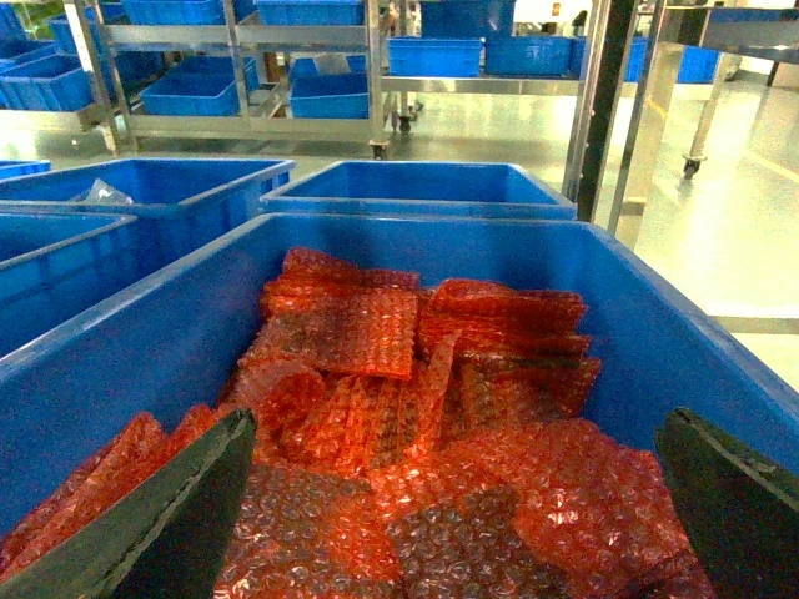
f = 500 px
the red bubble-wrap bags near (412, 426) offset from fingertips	9 millimeters left; 166 millimeters down; 176 millimeters forward.
